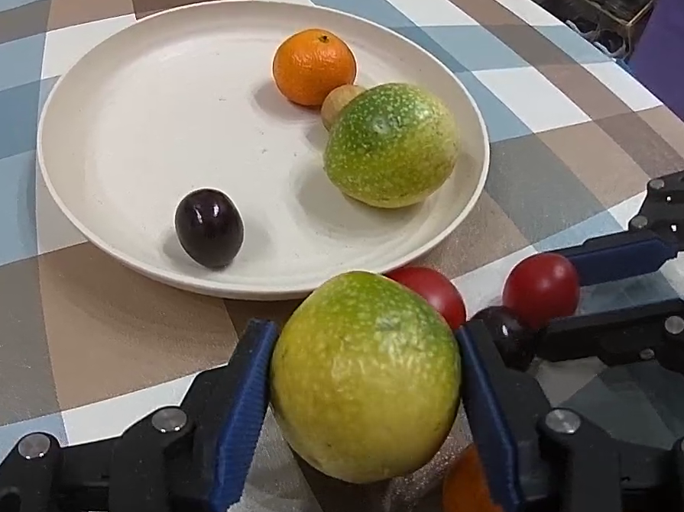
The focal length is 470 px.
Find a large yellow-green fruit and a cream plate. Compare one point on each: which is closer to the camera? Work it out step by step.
Large yellow-green fruit: at (393, 144), depth ≈ 16.2 cm
Cream plate: at (177, 107), depth ≈ 21.3 cm
Depths: 16.2 < 21.3
Closer to the camera: large yellow-green fruit
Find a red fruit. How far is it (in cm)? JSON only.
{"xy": [542, 285], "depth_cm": 15.4}
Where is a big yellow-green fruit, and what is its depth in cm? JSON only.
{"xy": [364, 371], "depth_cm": 9.2}
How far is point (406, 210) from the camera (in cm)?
19.4
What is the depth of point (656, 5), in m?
1.138
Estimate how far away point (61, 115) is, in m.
0.170
